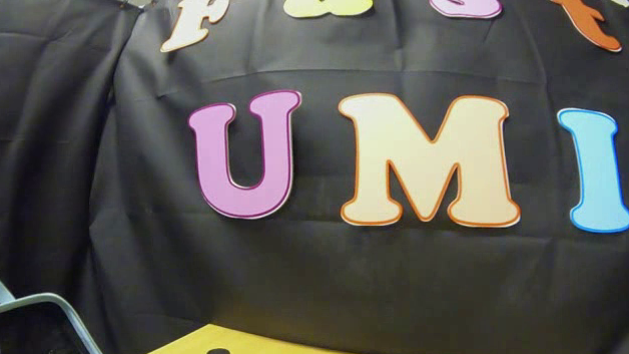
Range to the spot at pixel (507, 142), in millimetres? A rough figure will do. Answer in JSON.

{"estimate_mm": 589}

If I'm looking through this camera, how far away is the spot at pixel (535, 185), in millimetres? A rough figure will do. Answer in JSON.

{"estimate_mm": 551}

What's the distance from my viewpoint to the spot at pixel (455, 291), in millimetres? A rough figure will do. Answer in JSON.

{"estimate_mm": 572}

